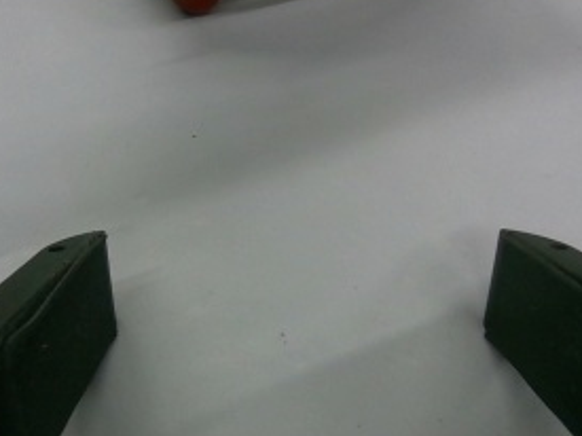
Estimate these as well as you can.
Question: Looking at this photo, is the red knob at pixel (199, 1) farther from the camera than the spot at pixel (360, 360)?
Answer: Yes

Question: Which is nearer to the camera, would you say: the spot at pixel (214, 191) or the spot at pixel (557, 75)?
Answer: The spot at pixel (214, 191)

Question: depth of the spot at pixel (153, 231)
Roughly is fine. Don't use digits.
Answer: One hundred ten millimetres

